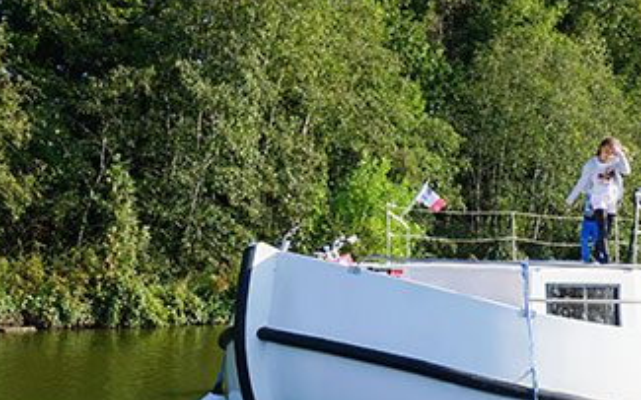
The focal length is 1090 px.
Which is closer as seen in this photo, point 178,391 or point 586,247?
point 586,247

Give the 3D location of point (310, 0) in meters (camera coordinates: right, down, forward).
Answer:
(-0.27, -5.73, 31.15)

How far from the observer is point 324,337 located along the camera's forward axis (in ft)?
32.0

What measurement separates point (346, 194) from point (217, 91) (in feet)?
16.2

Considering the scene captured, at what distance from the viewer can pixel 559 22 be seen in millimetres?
43909

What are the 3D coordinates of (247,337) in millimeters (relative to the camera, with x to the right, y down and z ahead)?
(-666, 1273, 10199)

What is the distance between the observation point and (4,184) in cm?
2548

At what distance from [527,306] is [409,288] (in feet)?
3.43

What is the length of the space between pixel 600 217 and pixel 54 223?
1920 cm

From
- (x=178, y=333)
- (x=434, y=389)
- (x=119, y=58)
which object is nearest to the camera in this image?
(x=434, y=389)

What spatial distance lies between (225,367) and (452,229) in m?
22.6

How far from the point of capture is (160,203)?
2854 cm

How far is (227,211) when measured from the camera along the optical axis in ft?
95.7

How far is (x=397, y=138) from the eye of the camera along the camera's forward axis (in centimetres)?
3275

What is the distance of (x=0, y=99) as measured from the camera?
26708mm

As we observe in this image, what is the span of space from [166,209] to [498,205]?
490 inches

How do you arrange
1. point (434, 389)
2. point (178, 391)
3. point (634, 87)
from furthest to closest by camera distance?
1. point (634, 87)
2. point (178, 391)
3. point (434, 389)

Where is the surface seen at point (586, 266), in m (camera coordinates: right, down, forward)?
(2.65, 0.67, 10.72)

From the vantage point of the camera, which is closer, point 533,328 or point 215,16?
point 533,328

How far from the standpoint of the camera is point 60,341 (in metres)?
23.0

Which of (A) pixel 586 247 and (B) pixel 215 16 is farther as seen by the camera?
(B) pixel 215 16

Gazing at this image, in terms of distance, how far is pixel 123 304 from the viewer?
26.3 m

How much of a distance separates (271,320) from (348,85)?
73.6 ft
